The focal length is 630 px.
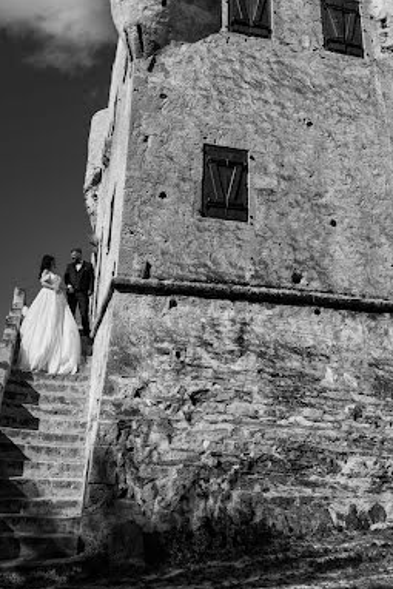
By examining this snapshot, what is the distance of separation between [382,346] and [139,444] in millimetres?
3834

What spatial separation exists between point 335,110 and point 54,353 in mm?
6258

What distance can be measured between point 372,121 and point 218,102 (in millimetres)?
2813

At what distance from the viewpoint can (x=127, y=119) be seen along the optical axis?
985 cm

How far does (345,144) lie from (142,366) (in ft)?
17.1

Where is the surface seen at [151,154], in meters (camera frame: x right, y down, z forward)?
(-0.69, -2.14, 9.55)

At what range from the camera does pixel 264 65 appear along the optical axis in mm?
10602

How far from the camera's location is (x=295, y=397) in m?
8.70

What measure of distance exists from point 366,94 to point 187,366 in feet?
19.7

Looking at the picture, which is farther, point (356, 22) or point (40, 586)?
point (356, 22)

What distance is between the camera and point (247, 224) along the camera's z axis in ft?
31.4

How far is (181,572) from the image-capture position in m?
6.92

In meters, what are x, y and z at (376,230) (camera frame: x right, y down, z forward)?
(2.93, -1.04, 10.02)

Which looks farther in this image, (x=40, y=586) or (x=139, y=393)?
(x=139, y=393)

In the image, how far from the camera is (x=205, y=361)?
863 cm

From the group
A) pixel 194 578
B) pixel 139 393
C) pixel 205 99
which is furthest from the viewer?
pixel 205 99

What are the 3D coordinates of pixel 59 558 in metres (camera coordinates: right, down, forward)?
(-1.54, 2.96, 7.51)

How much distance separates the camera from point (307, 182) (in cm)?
1006

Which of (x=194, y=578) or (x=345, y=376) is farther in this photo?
(x=345, y=376)

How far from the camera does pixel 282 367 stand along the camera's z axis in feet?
29.0

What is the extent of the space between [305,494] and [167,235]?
398cm

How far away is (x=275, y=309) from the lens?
9.17 metres

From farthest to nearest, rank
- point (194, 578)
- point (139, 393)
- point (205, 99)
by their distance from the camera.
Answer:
point (205, 99) → point (139, 393) → point (194, 578)
